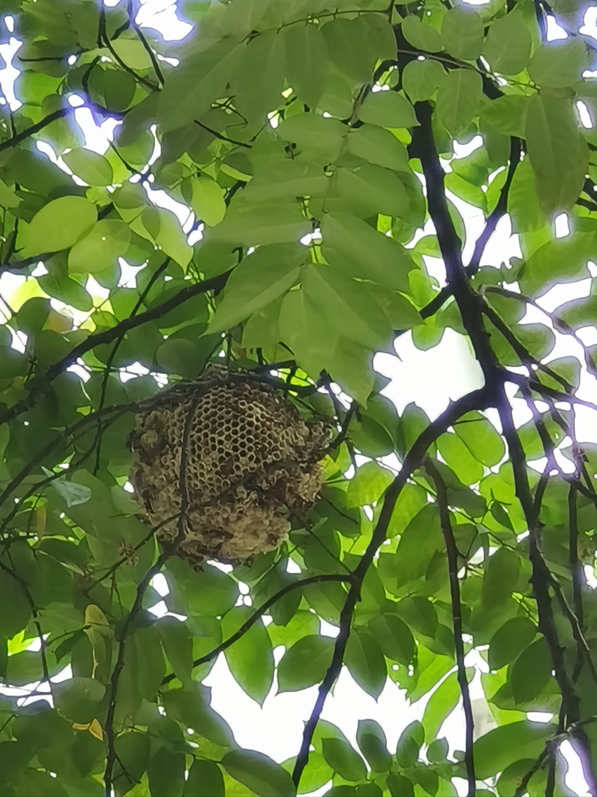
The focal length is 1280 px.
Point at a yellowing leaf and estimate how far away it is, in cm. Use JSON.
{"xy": [59, 225], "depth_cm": 98.7}
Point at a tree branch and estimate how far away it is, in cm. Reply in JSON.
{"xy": [372, 551], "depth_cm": 102.7}
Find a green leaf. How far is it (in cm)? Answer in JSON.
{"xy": [556, 151], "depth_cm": 85.4}
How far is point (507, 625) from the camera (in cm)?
105.0
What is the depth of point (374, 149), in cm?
83.5
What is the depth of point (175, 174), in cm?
108.0
